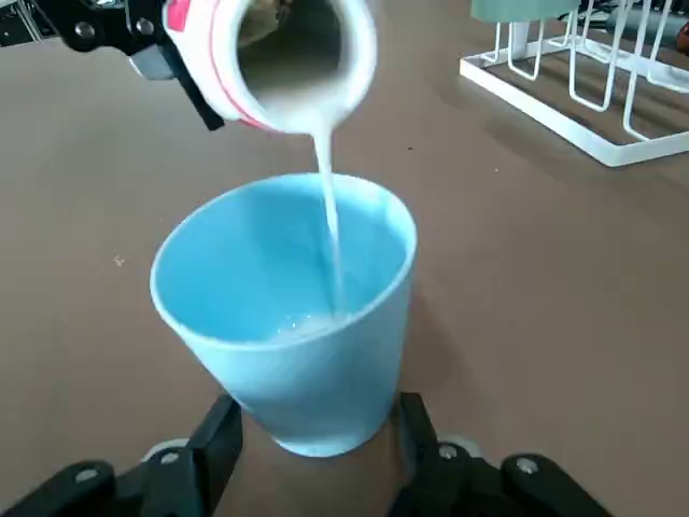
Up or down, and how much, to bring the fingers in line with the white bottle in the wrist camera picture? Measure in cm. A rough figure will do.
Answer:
11 cm up
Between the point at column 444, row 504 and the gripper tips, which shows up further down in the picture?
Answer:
the point at column 444, row 504
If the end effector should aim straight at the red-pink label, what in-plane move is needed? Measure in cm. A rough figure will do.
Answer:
4 cm to the left / 13 cm up
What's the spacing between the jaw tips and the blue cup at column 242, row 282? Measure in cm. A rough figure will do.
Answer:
6 cm
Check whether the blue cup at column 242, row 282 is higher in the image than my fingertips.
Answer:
yes
